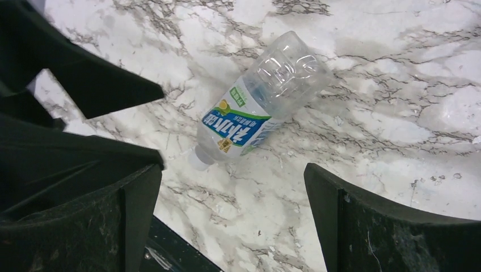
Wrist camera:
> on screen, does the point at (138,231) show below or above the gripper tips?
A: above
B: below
B: below
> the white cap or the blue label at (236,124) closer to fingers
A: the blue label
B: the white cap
A: the blue label
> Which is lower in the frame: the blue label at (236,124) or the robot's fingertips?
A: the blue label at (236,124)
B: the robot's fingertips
B: the robot's fingertips
